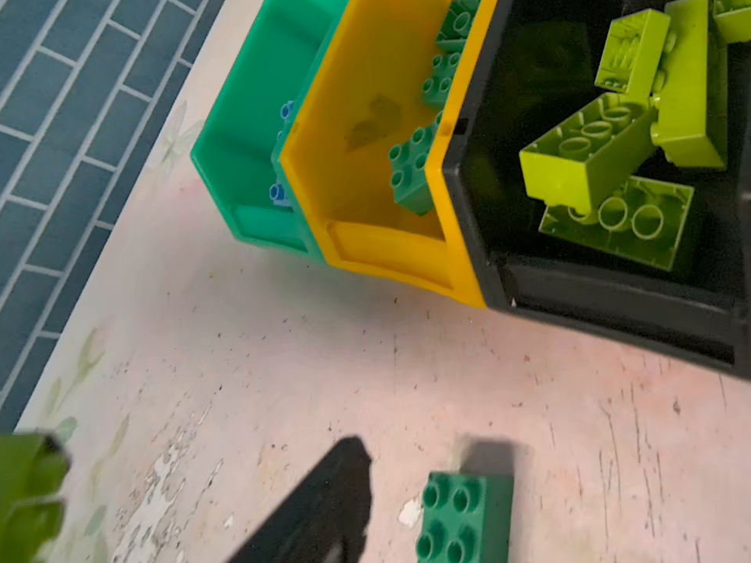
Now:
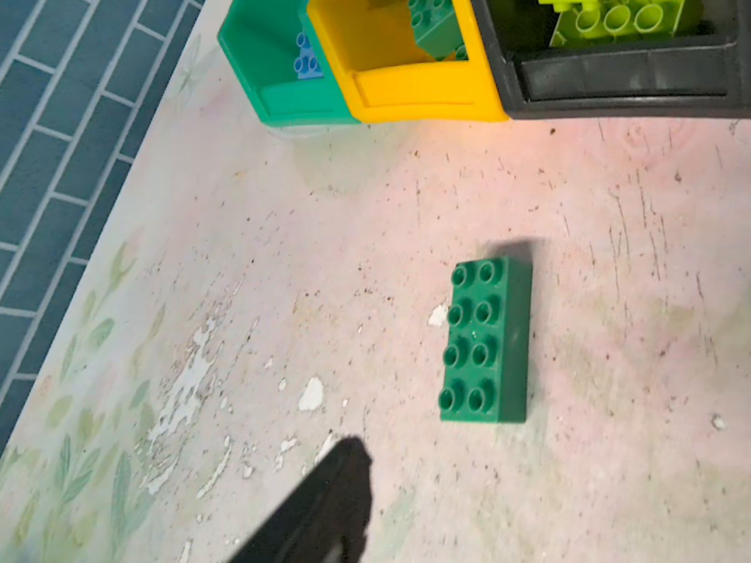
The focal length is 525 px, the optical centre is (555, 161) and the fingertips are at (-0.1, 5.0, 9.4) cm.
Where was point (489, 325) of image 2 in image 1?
out of view
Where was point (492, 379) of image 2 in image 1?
out of view
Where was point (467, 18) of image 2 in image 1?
[448, 213]
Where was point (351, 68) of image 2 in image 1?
[326, 218]
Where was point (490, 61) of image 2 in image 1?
[471, 257]
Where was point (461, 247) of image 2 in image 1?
[438, 432]
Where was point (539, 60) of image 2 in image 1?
[525, 264]
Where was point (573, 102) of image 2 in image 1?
[562, 318]
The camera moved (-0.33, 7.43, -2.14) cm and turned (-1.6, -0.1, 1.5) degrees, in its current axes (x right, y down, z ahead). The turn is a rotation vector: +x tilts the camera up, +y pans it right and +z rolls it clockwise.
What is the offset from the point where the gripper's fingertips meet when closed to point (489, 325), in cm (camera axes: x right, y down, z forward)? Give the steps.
Same point in image 1: out of view, so can't triangulate
Depth by eye ~ 22.5 cm
Right of the camera ~ -2.9 cm
Down from the camera ~ 6.6 cm
From the fingertips = (right, down, depth) - fingertips = (-2.9, 6.6, 22.5) - (-0.1, 5.0, 9.4) = (-2.8, 1.6, 13.1) cm
Would the fingertips close on that exact spot? no
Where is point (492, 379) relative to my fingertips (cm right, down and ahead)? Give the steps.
Same point in image 1: out of view, so can't triangulate
Depth by eye ~ 21.5 cm
Right of the camera ~ -2.6 cm
Down from the camera ~ 8.3 cm
From the fingertips = (right, down, depth) - fingertips = (-2.6, 8.3, 21.5) - (-0.1, 5.0, 9.4) = (-2.5, 3.3, 12.1) cm
Would the fingertips close on that exact spot? no
